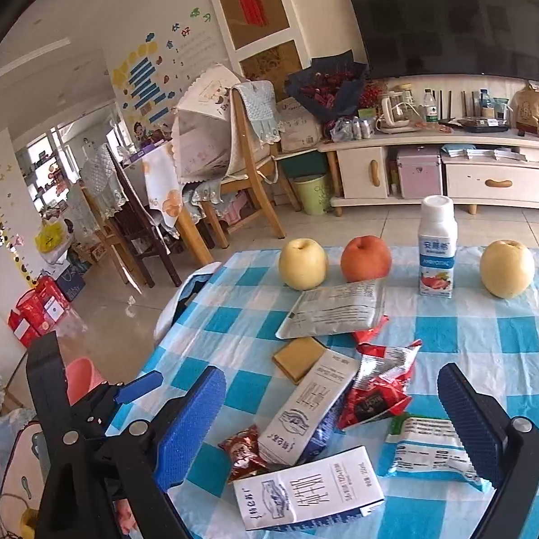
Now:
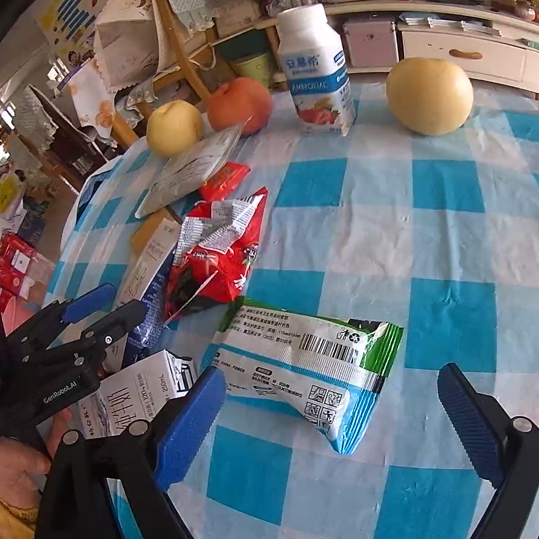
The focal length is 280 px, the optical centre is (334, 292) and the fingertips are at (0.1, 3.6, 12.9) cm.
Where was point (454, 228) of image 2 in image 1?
[526, 364]
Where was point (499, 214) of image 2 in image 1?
out of view
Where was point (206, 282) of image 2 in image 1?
[398, 403]
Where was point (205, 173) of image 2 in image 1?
[367, 321]
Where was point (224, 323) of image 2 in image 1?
[396, 429]
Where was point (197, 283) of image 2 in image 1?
[388, 403]
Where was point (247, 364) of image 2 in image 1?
[429, 450]
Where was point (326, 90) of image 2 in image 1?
[447, 267]
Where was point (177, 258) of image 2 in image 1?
[358, 384]
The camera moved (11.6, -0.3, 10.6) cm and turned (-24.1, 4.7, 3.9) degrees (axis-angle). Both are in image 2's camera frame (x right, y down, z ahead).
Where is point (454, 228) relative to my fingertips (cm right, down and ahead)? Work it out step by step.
Match in image 1: (526, 364)
Lens distortion: too large to triangulate
Depth by eye ≈ 17.8 cm
Right of the camera ≈ 8.4 cm
Down from the camera ≈ -4.5 cm
Offset = (right, down, depth) − fingertips = (8.4, -4.5, 17.8) − (0.1, 3.6, 12.9) = (8.3, -8.1, 4.9) cm
Between the fingers? no
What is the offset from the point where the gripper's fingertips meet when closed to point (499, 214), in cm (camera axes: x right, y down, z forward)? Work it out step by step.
Match in image 1: out of view, so can't triangulate
Depth by eye ≈ 17.4 cm
Right of the camera ≈ 12.2 cm
Down from the camera ≈ -5.7 cm
Offset = (right, down, depth) − fingertips = (12.2, -5.7, 17.4) − (0.1, 3.6, 12.9) = (12.1, -9.3, 4.5) cm
Between the fingers? no
